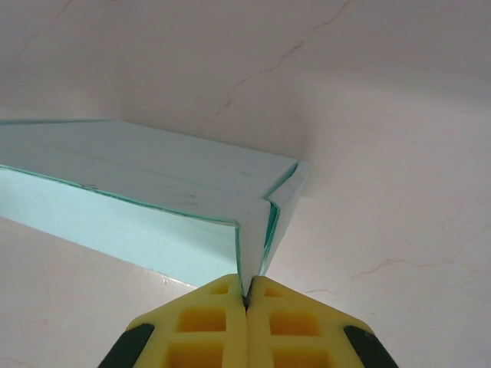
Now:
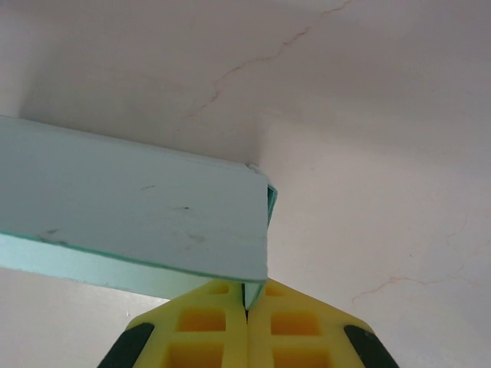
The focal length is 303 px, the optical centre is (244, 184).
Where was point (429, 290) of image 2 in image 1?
[425, 272]
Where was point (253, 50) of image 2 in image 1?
[257, 64]
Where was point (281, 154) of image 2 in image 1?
[283, 149]
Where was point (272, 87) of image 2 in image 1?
[274, 93]
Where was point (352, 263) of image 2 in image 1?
[349, 245]
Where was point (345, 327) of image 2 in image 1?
on the gripper
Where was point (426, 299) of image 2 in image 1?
[423, 281]
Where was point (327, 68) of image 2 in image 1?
[320, 74]
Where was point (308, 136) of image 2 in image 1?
[306, 133]
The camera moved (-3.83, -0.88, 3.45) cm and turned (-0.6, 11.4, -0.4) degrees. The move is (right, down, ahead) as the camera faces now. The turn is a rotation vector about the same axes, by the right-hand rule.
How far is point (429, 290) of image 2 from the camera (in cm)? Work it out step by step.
Same point in image 1: (425, 272)
Lens distortion: small
Corrected for the turn = (425, 272) rotated by (0.6, -11.4, 0.4) degrees = (350, 262)
Parallax in x = 350 - 429 = -79 px
Pixels from centre = 350 - 244 = 106 px
Depth = (focal length · move right - pixels from centre · move ahead) / parallax = (303 · (-3.83) - 106 · 3.45) / (-79) = (-1160.49 - 365.7) / (-79) = -1526.19 / (-79) = 19.3 cm
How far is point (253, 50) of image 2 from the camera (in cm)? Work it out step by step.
Same point in image 1: (257, 64)
Lens distortion: small
Corrected for the turn = (257, 64) rotated by (0.6, -11.4, 0.4) degrees = (197, 59)
Parallax in x = 197 - 253 = -56 px
Pixels from centre = 197 - 244 = -47 px
Depth = (focal length · move right - pixels from centre · move ahead) / parallax = (303 · (-3.83) - (-47) · 3.45) / (-56) = (-1160.49 - (-162.15)) / (-56) = -998.34 / (-56) = 17.8 cm
